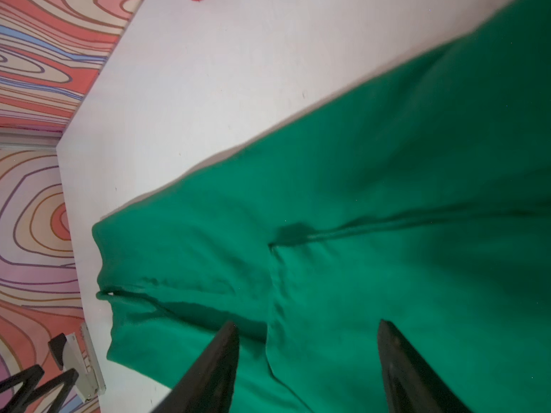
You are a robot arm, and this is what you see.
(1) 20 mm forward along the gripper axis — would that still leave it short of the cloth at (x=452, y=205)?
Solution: yep
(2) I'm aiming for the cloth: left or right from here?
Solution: The cloth? right.
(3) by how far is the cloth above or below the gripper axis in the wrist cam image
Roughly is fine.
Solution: 37 mm up in the tool frame.
